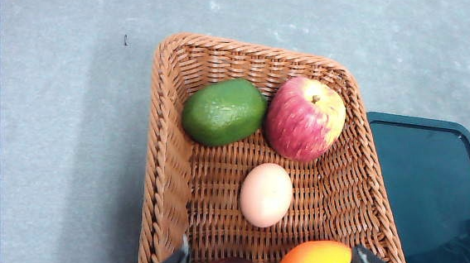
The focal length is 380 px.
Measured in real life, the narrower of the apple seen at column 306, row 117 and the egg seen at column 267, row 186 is the egg.
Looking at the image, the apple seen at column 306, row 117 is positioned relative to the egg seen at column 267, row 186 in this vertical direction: up.
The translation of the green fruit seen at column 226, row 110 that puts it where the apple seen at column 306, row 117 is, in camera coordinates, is 7 cm to the right, 1 cm down and 0 cm forward.
